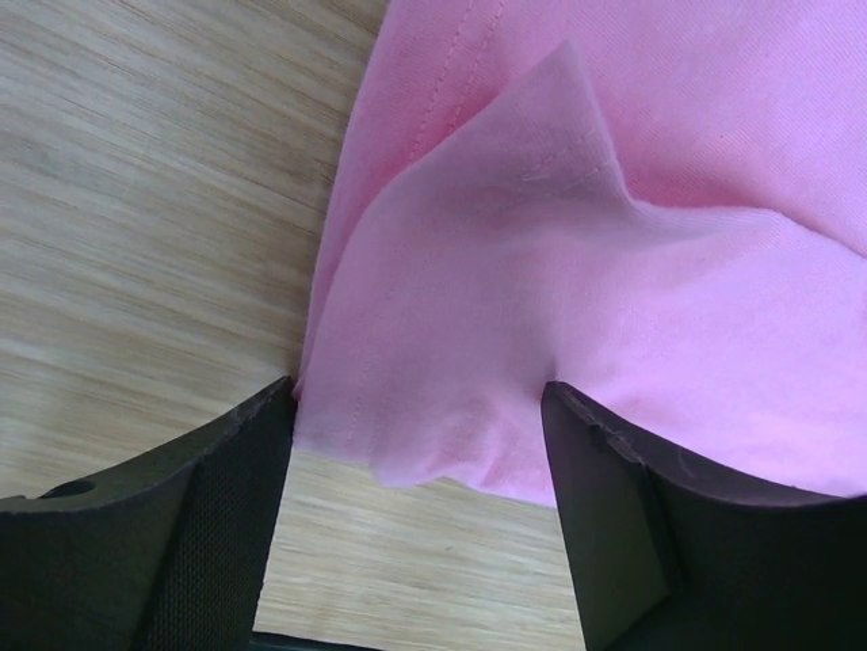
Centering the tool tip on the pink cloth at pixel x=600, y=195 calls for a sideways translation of four centimetres right.
